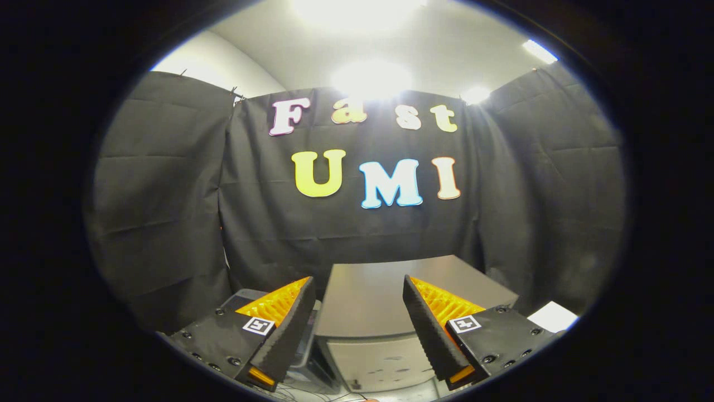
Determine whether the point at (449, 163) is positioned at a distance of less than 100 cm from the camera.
Yes
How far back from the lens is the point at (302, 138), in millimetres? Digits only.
762
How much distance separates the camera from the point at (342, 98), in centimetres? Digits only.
77.7
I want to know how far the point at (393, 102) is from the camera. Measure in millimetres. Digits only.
805
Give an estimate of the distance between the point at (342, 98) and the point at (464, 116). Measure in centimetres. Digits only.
71.9
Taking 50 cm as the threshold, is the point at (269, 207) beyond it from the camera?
Yes
